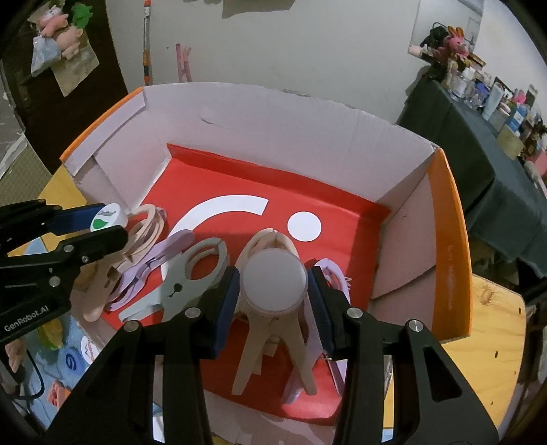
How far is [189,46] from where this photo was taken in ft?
2.517

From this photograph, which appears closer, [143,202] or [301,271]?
[301,271]

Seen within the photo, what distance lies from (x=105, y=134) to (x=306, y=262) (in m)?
0.219

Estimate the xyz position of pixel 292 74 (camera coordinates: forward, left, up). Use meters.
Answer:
(0.815, -0.099, 0.673)

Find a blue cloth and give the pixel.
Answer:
(48, 381)

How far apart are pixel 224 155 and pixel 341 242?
144 millimetres

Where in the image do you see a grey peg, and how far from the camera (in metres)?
[178,288], 0.146 metres

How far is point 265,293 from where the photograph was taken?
108mm

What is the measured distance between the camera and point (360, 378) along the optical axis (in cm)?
4.4

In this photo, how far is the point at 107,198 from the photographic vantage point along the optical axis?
0.168 m

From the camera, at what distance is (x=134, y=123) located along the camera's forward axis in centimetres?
16.9

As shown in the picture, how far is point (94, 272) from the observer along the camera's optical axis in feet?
0.396

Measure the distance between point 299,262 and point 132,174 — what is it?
0.647 ft

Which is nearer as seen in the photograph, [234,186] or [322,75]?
[234,186]

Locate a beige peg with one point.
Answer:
(270, 346)

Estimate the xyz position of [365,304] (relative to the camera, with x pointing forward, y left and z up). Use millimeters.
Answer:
(158, -80, -72)

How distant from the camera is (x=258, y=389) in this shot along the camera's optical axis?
0.119 meters

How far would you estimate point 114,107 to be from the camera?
135 millimetres

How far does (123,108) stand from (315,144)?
0.603ft

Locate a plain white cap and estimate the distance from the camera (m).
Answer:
(272,282), 0.111 m

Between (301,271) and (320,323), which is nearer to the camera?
(320,323)
